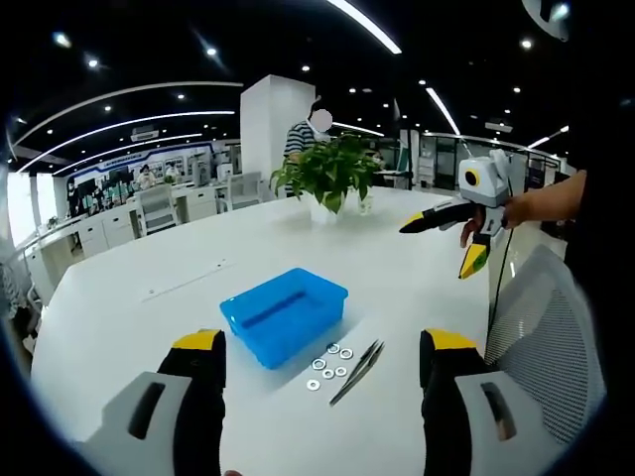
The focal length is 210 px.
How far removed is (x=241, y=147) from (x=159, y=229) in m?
2.245

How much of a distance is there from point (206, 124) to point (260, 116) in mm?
3060

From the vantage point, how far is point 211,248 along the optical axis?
0.614 m

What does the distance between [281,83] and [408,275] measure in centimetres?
368.9

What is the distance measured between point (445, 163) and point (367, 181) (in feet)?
19.384

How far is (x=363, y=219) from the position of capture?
0.865 meters

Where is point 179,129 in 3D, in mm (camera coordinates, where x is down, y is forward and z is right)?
(-3092, 4292, -4023)

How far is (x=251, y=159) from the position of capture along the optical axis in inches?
132.07

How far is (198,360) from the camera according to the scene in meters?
0.069

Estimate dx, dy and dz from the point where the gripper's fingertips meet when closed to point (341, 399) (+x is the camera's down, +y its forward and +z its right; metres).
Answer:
(0.129, 0.076, 0.020)

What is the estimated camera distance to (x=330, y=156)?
719 mm

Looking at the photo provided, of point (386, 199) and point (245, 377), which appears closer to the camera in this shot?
point (245, 377)

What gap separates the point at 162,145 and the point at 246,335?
665.8 cm

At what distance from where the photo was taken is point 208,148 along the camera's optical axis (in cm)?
512.7

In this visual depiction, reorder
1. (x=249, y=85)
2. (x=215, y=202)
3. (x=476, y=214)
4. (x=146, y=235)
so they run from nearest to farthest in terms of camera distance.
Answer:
(x=476, y=214) → (x=146, y=235) → (x=215, y=202) → (x=249, y=85)

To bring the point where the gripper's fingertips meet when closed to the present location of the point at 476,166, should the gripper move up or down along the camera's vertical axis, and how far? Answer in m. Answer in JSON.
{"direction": "up", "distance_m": 0.160}

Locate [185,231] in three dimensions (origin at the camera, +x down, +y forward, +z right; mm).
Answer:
(-32, 787, -605)

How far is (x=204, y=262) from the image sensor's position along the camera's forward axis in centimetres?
52.1

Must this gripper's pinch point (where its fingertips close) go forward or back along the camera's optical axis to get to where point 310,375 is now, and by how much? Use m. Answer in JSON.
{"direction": "forward", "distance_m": 0.111}

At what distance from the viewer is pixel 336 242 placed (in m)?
0.639

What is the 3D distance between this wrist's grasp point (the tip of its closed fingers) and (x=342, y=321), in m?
0.225

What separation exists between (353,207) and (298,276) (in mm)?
758

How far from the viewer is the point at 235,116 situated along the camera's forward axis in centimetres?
455.5

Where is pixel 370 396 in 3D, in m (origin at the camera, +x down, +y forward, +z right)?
(0.186, 0.192, 0.058)

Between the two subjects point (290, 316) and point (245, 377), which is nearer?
point (245, 377)

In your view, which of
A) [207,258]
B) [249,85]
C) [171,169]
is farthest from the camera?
[171,169]
